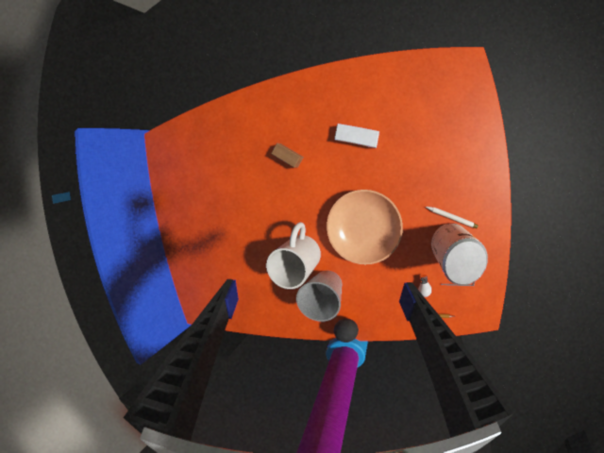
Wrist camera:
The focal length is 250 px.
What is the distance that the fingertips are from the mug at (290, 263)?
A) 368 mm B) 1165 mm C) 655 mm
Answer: A
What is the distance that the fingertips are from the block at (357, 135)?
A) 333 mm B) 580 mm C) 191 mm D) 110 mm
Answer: A
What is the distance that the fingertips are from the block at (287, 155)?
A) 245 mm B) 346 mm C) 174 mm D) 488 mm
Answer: B
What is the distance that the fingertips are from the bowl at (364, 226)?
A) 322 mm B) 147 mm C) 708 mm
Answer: A
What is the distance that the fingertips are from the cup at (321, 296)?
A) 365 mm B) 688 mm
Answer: A
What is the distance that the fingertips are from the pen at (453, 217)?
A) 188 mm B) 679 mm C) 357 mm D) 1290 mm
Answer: C
